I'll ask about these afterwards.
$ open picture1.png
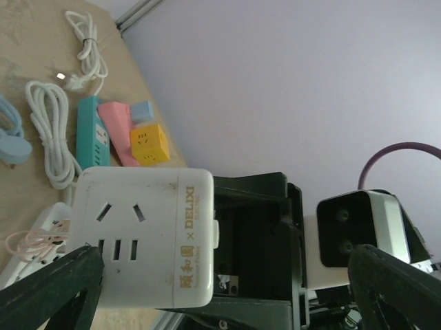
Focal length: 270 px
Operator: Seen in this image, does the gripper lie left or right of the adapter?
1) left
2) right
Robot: 2
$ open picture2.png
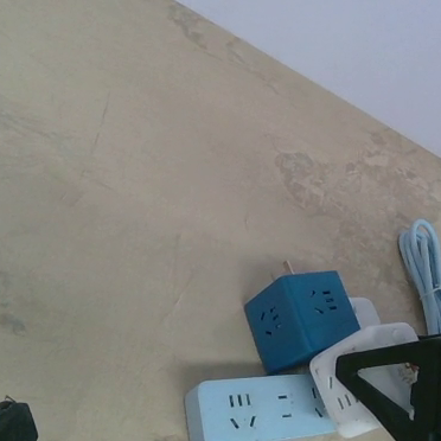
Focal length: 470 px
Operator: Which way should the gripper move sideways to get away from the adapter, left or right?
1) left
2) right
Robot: 1
